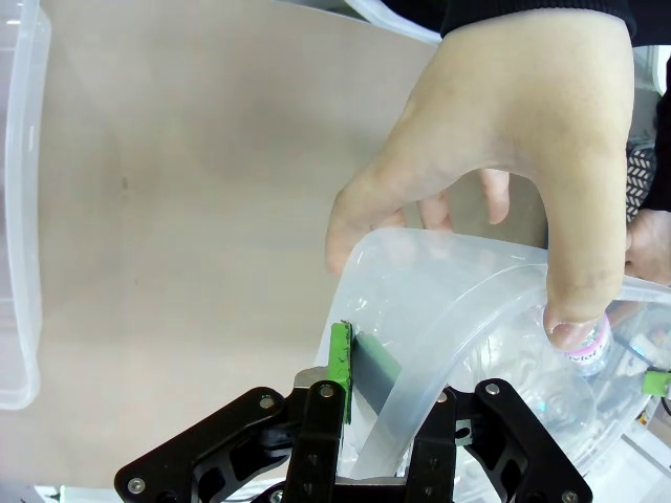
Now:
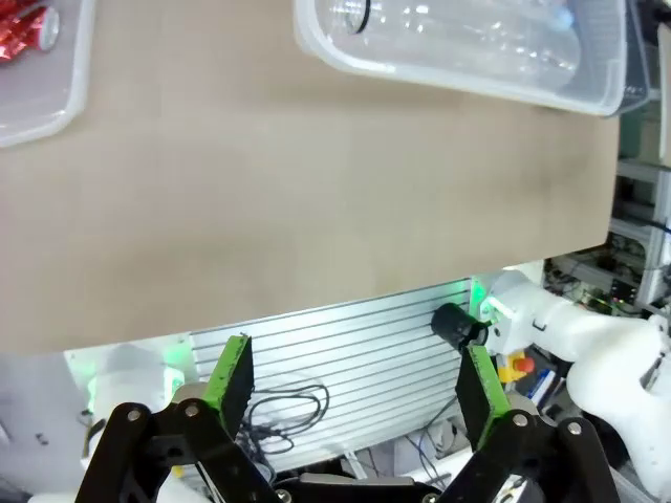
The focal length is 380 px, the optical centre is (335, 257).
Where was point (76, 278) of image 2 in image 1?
[49, 446]
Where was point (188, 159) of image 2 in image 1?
[155, 381]
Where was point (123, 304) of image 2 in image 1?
[94, 469]
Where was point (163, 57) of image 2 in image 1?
[125, 279]
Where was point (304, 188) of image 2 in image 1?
hidden
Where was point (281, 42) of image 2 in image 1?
[268, 273]
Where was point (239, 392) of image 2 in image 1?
on the gripper
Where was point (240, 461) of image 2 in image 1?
on the gripper
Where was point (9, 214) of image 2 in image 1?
out of view
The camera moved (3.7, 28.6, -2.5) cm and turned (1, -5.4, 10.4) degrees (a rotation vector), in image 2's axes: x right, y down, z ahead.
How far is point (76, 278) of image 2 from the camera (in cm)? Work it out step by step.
In image 1: (49, 446)
Lens distortion: too large to triangulate
Depth ≈ 39.7 cm
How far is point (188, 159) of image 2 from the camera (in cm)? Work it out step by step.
In image 1: (155, 381)
Lens distortion: too large to triangulate
Depth ≈ 40.8 cm
